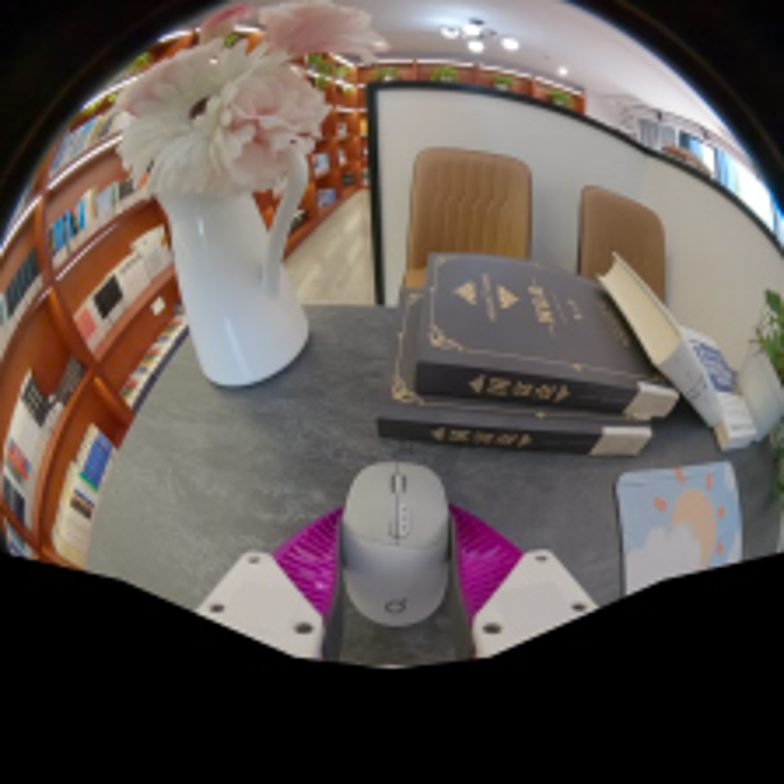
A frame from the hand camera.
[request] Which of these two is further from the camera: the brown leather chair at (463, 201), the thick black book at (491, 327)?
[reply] The brown leather chair.
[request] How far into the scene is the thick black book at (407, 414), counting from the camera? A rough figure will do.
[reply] ~21 centimetres.
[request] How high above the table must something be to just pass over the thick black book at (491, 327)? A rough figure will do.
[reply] ~7 centimetres.
